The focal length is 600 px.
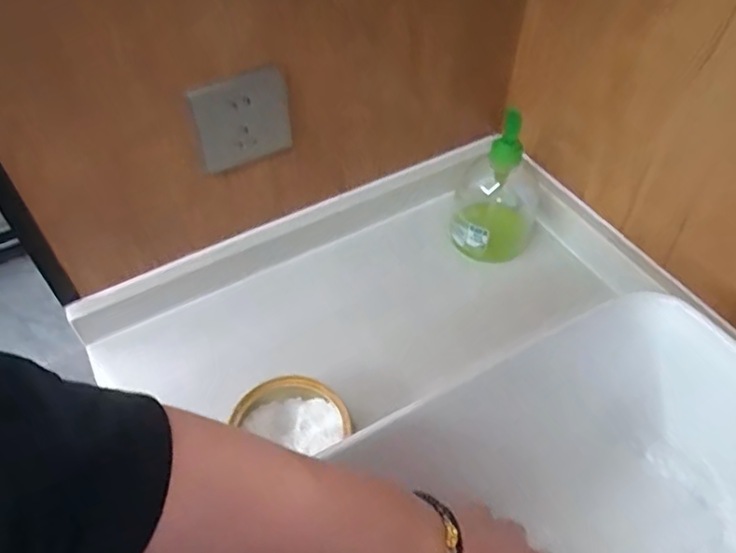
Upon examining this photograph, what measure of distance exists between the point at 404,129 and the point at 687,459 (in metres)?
0.40

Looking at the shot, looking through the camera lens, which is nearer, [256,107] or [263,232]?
[256,107]

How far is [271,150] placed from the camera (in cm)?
55.3

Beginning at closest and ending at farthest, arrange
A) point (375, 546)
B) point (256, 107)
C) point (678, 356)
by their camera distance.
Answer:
point (375, 546) → point (678, 356) → point (256, 107)

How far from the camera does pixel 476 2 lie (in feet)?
1.92

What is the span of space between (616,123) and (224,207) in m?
0.39

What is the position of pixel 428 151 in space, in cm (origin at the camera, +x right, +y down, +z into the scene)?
(6.7, -14.0, 68.0)

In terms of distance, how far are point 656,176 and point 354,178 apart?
29.4cm

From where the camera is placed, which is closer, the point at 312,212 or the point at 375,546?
the point at 375,546

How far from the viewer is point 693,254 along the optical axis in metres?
0.55

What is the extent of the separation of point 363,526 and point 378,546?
13mm

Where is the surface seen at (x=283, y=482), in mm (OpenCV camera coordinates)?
(-42, 100, 289)

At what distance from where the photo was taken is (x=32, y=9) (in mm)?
341

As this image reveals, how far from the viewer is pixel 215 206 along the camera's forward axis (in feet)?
2.05

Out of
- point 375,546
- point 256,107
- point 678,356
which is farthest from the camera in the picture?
point 256,107

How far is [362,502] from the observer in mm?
298

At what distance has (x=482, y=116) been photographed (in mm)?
682

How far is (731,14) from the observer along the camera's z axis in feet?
1.45

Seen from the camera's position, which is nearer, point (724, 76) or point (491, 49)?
point (724, 76)

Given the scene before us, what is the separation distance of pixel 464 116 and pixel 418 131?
0.06m

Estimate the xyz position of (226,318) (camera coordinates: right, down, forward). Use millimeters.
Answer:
(-151, 44, 623)

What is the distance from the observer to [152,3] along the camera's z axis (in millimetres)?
419

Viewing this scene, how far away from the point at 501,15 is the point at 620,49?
5.18 inches
